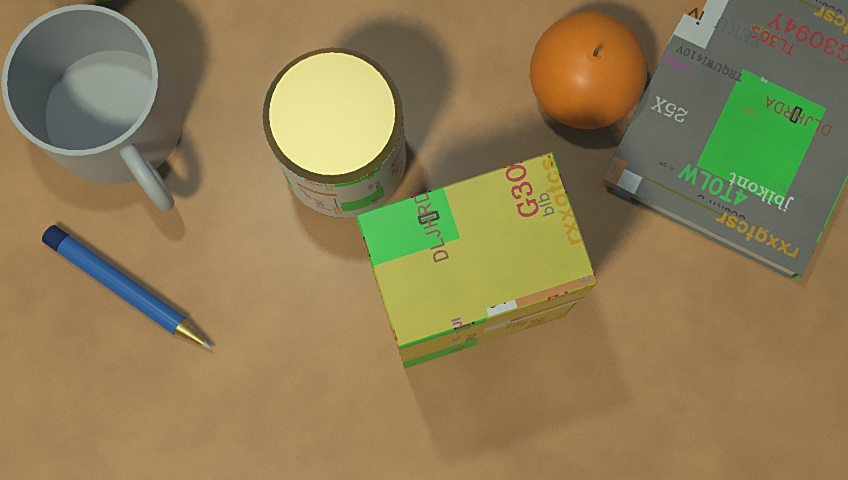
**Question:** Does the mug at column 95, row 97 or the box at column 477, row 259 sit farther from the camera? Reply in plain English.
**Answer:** The mug lies farther out.

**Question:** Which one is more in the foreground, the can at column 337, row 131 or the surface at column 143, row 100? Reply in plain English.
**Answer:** That's the can at column 337, row 131.

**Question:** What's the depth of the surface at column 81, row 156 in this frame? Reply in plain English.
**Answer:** I'd estimate 72.8 cm.

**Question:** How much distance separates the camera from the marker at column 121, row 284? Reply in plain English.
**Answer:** It's about 78.1 cm away.

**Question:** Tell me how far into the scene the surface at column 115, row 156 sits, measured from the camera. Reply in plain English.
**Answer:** The surface at column 115, row 156 sits about 74.3 cm away.

